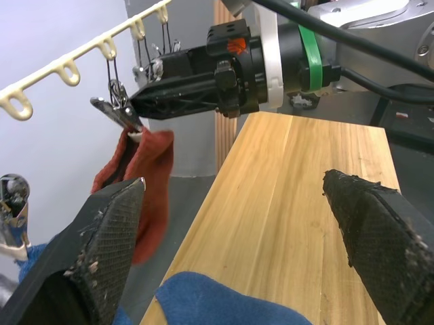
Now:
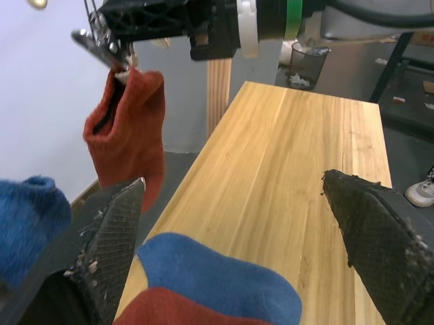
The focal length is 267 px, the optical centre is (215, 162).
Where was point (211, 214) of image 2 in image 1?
[227, 251]
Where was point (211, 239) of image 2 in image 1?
[228, 277]
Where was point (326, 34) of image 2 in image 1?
[337, 87]
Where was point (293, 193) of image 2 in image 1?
[307, 225]
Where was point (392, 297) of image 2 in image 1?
on the gripper
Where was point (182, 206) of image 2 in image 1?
[197, 243]
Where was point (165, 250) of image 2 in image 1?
[183, 291]
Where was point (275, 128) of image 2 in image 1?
[284, 157]
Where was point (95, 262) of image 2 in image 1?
on the gripper
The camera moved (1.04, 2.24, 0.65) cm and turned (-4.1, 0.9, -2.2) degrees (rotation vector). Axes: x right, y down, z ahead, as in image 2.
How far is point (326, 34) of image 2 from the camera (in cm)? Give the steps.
Match in image 1: (337, 87)
Lens distortion: small
With the camera's turn undone = (337, 87) rotated by (4.1, -0.9, 2.2) degrees = (338, 71)
Shift in y = 71 − 34 = 37 px
Pixels from centre = 71 − 162 = -91 px
Depth = (focal length × move down − pixels from centre × move ahead) / shift = (267 × 2.24 − (-91) × 0.65) / 37 = (598.08 − (-59.15)) / 37 = 657.23 / 37 = 17.8 cm
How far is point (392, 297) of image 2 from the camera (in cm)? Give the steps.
Match in image 1: it moves with the camera, so can't triangulate
Depth by eye ≈ 6.7 cm
